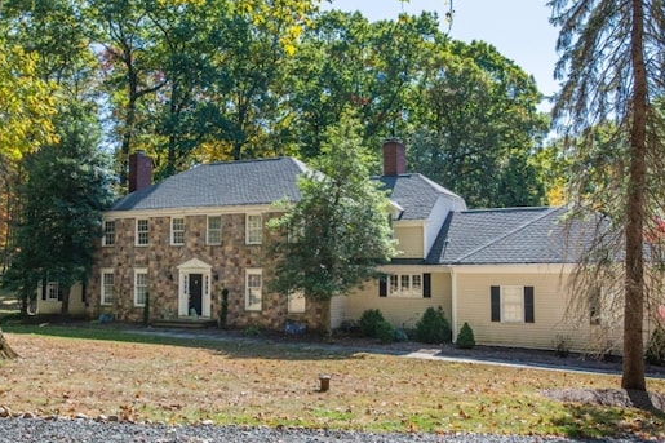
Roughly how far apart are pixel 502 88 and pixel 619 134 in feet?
87.1

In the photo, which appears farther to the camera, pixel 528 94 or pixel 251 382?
pixel 528 94

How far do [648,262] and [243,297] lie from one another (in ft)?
47.0

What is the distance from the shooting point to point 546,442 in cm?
634

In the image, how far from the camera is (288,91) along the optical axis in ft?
122

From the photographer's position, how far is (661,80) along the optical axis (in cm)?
1061

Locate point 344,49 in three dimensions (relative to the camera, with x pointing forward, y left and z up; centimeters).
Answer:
(3775, -72, 1082)

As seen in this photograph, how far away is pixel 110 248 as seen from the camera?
83.5ft

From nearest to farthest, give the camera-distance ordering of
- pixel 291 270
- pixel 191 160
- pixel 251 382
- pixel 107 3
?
pixel 251 382
pixel 291 270
pixel 107 3
pixel 191 160

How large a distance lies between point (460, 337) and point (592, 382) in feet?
20.7

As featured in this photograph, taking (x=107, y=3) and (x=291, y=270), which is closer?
(x=291, y=270)

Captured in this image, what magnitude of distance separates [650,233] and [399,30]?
28236mm

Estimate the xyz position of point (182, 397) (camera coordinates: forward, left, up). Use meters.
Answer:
(7.71, 1.94, -2.27)

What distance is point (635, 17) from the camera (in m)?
10.7

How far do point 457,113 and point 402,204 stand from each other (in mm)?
15768

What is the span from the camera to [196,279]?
23377 mm

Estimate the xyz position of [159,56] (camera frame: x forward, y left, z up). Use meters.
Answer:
(35.37, 10.28, 9.82)

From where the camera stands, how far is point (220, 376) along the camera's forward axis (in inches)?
406

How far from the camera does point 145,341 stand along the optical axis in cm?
1770

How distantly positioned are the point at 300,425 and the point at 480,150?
30749mm

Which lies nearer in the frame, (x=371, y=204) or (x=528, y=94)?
(x=371, y=204)

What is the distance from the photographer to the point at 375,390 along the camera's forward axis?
9.55 metres

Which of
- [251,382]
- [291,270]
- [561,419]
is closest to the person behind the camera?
[561,419]
